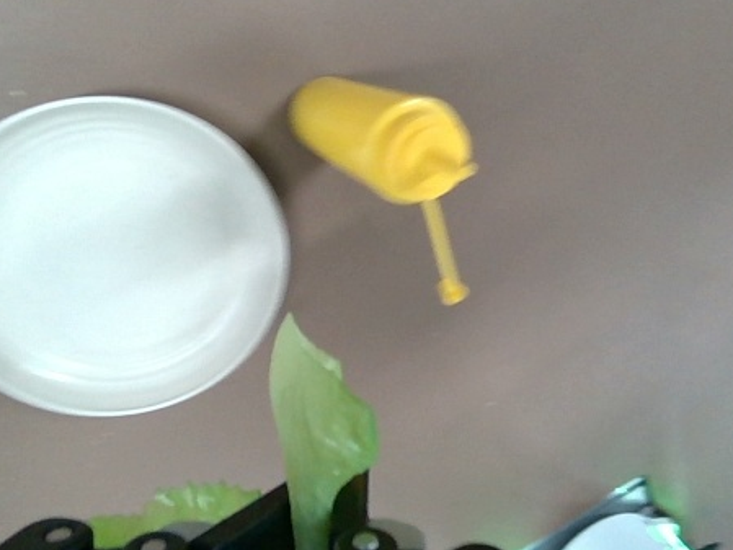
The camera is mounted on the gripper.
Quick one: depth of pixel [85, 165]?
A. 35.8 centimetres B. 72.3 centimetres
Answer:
A.
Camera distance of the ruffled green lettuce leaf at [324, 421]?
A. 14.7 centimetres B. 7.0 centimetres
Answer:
A.
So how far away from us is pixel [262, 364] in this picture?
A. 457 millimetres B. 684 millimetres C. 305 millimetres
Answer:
A.
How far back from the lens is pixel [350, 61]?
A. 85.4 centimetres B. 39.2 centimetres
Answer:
B.
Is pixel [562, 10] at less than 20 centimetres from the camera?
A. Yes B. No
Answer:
B.
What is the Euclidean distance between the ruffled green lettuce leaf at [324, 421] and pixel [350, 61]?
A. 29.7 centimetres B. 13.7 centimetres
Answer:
A.
